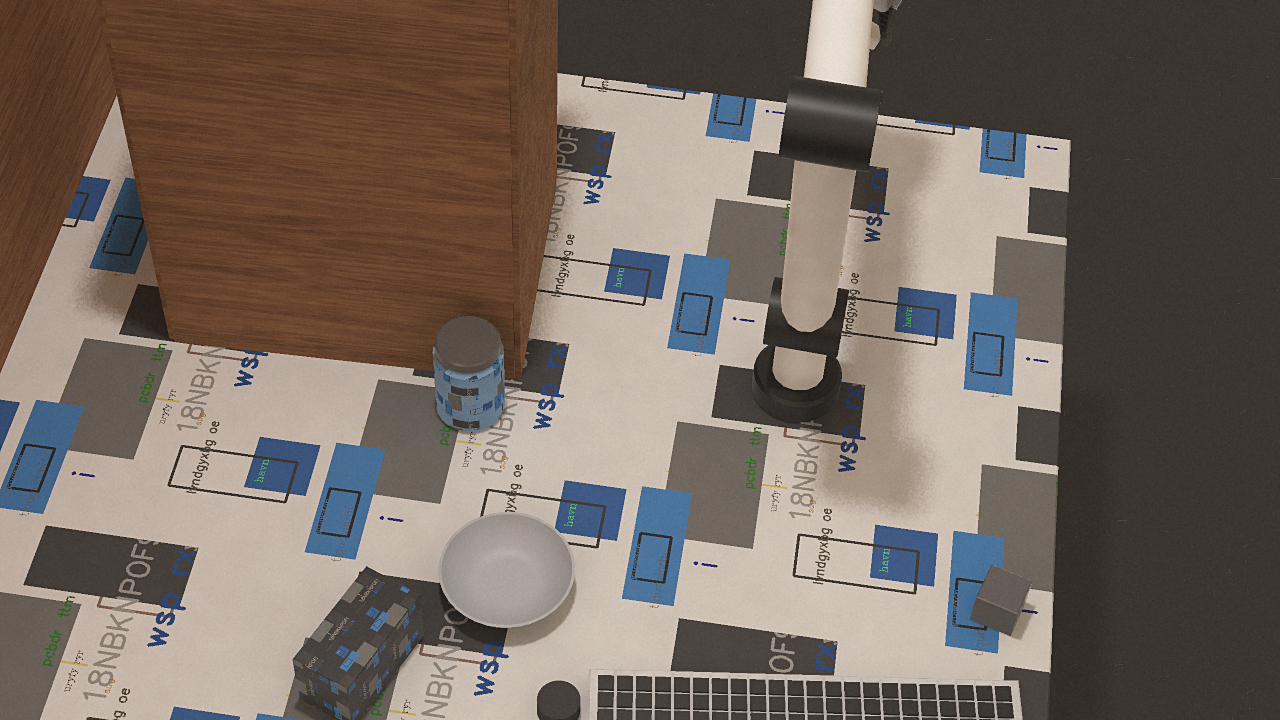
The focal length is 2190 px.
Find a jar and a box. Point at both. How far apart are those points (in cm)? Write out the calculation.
Jar: at (469, 373), depth ≈ 231.2 cm
Box: at (359, 646), depth ≈ 213.4 cm
Gap in the image plane ≈ 28.1 cm
Depth gap = 231.2 - 213.4 = 17.8 cm
Straight-line distance = sqrt(gap in the image plane^2 + depth gap^2) = sqrt(28.1^2 + 17.8^2) = 33.3 cm
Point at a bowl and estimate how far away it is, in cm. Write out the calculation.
Position in the image: (506, 569)
Opposite edges: (438, 570), (574, 570)
Apparent size = 574 - 438 = 136 px
Real size ≈ 14.0 cm
Distance = focal length * real size / apparent size = 2190 * 14.0 / 136 = 225.4 cm
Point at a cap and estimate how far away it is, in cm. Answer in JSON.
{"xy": [558, 701], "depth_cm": 216.9}
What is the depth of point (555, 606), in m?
2.22
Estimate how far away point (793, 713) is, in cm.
217.9
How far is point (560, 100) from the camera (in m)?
2.71
